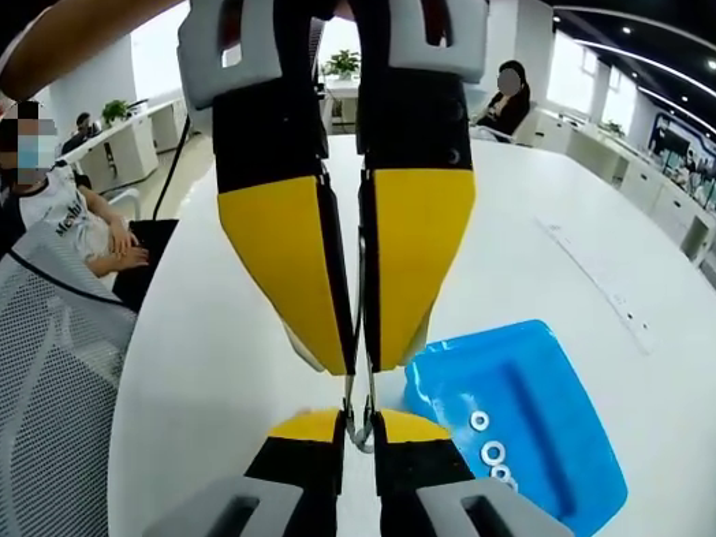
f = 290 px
* **the blue tray located at (566, 413) depth from viewpoint:** 15.1 centimeters
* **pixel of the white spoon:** not in the image
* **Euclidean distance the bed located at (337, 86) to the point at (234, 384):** not in this picture
* **washers in view:** yes
